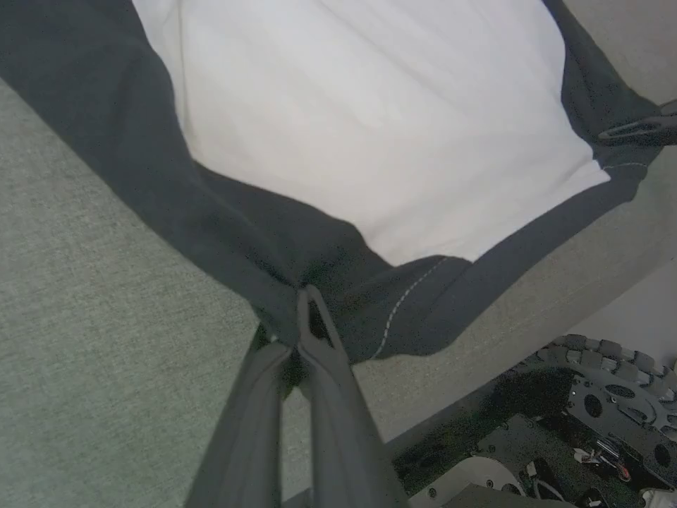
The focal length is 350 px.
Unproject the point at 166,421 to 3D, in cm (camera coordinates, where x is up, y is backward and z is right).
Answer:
(-6.5, -13.0, -6.6)

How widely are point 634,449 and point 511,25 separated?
1.428 feet

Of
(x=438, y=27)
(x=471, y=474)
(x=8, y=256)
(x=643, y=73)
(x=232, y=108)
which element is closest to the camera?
(x=8, y=256)

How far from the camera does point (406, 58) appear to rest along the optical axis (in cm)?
20.6

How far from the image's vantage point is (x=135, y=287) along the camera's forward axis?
0.424 ft

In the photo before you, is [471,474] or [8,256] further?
[471,474]

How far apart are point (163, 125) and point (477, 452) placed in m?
0.425

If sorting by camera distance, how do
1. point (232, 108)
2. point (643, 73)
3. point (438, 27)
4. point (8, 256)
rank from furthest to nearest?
point (643, 73)
point (438, 27)
point (232, 108)
point (8, 256)

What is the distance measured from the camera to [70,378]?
0.118 m

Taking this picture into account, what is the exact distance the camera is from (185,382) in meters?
0.132

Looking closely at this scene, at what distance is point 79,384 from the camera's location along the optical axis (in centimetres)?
11.9

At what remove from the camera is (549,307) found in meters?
0.244

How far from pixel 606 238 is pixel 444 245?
146 mm

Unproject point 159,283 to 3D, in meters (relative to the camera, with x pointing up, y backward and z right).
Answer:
(-0.012, -0.132, -0.071)

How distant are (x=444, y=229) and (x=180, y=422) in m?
0.165

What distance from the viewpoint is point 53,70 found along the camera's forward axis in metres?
0.129

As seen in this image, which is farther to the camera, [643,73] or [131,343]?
[643,73]

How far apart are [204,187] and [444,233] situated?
0.135 meters

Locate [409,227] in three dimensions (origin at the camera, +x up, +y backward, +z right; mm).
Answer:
(15, -199, 39)

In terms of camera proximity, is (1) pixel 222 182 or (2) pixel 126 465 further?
(1) pixel 222 182

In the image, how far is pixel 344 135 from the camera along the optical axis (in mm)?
185

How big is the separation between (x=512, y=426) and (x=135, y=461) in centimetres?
40.6

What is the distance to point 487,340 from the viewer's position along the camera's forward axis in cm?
22.2
